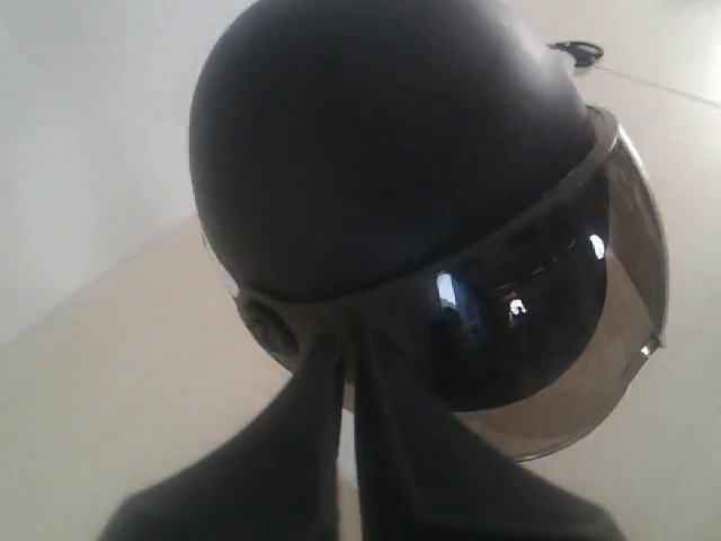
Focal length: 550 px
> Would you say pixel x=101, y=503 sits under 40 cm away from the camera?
No
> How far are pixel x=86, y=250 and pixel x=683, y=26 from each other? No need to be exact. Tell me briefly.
Somewhere around 101 cm.
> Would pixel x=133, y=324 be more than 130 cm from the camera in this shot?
No
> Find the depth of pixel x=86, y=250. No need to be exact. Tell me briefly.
It's about 69 cm away.
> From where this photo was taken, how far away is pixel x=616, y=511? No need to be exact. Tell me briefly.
47 cm, roughly.
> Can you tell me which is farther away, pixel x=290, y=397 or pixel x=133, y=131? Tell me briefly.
It would be pixel x=133, y=131.
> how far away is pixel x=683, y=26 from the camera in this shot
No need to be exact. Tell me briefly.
Maybe 96 cm.
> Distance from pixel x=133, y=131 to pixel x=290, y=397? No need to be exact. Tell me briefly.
It's about 63 cm.
